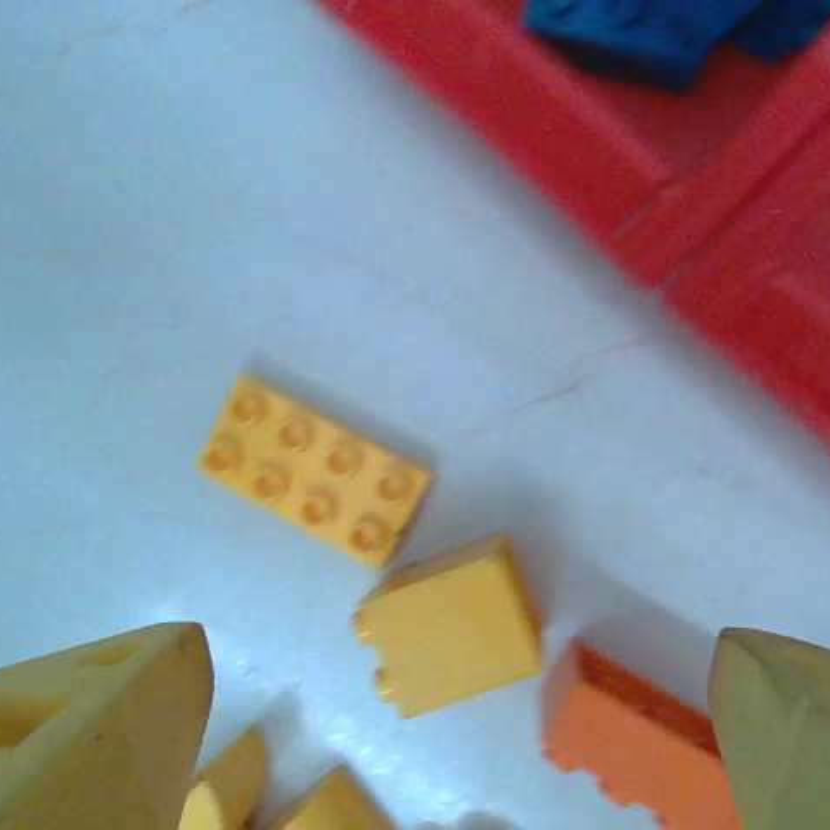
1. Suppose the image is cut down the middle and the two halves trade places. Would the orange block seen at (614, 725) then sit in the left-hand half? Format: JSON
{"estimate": "yes"}
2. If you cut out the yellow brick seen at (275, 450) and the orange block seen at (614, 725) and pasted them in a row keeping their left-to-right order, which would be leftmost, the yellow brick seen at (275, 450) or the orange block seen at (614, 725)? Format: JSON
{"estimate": "the yellow brick"}
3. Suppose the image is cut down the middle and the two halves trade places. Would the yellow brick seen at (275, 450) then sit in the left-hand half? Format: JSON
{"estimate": "no"}
